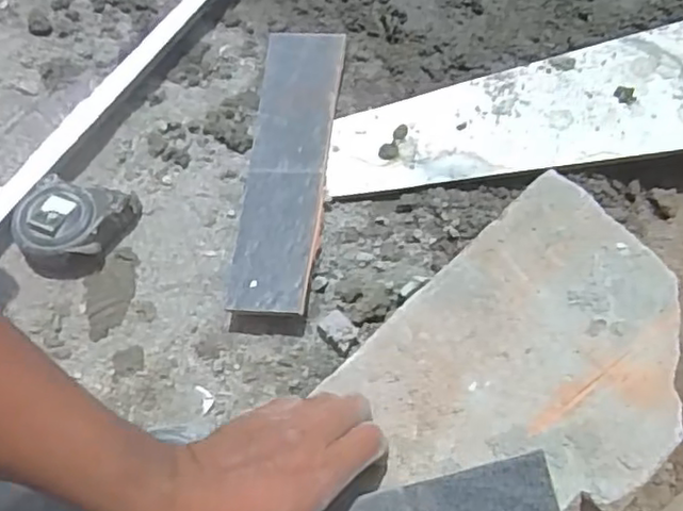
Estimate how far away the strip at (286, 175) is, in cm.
59.8
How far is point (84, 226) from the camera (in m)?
0.531
